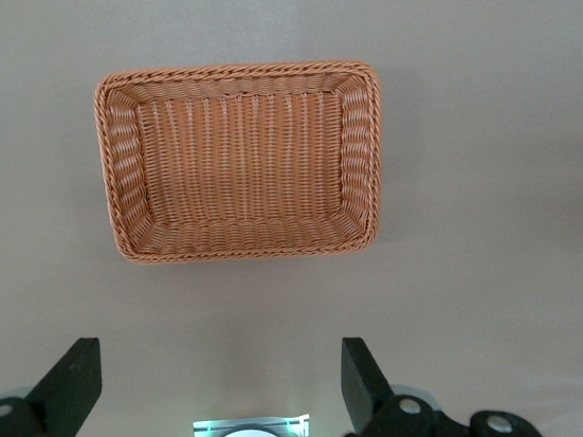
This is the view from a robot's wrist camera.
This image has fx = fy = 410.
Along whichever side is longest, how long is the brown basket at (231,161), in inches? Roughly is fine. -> around 13 in
